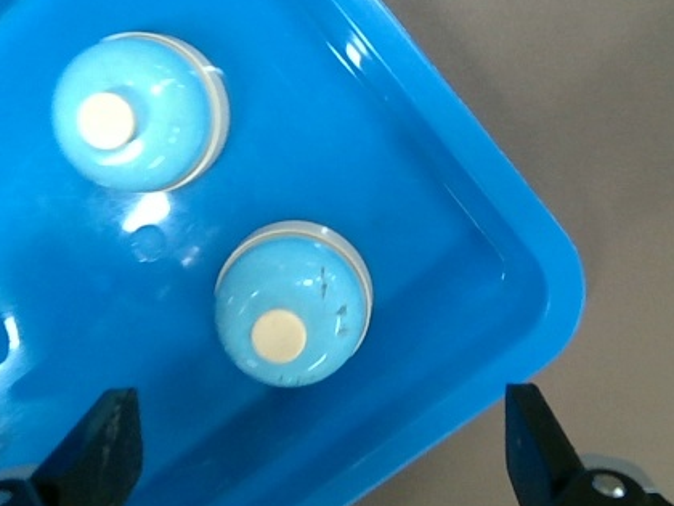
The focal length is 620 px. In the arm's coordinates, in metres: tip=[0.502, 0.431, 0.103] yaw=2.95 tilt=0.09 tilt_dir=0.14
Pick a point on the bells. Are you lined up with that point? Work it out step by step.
Bells: at (294, 304)
Spot straight below the gripper: (348, 304)
Error right in the image ≈ -0.019 m
Error up in the image ≈ 0.002 m
Image right, in the arm's axes = (cos(yaw), sin(yaw)) = (cos(2.95), sin(2.95)) = (-0.982, 0.190)
Image up, in the arm's axes = (-sin(yaw), cos(yaw)) = (-0.190, -0.982)
Move = error right * image right + error up * image up = -0.019 * (-0.982, 0.190) + 0.002 * (-0.190, -0.982) = (0.018, -0.006) m
New position = tip + move = (0.502, 0.431) + (0.018, -0.006) = (0.520, 0.425) m
Length of the move = sqrt(0.018^2 + (-0.006)^2) = 0.019 m
Lined up (within 0.02 m)? 0.019 < 0.02, so yes
